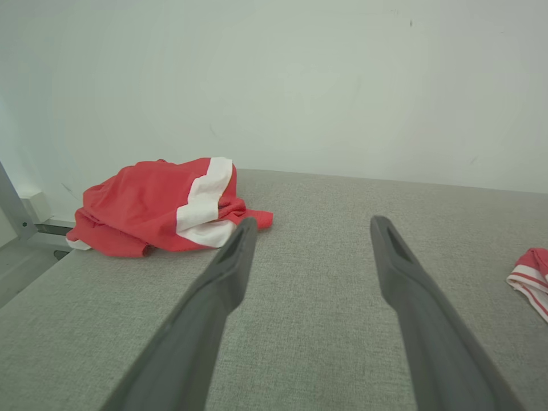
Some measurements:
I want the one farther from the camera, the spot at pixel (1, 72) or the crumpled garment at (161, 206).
The spot at pixel (1, 72)
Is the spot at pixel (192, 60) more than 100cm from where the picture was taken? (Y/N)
N
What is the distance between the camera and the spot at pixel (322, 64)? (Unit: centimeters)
55cm
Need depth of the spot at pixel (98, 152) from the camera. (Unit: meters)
0.76m
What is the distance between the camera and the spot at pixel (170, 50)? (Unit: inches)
24in
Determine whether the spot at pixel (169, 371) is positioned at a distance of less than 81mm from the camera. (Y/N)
Y
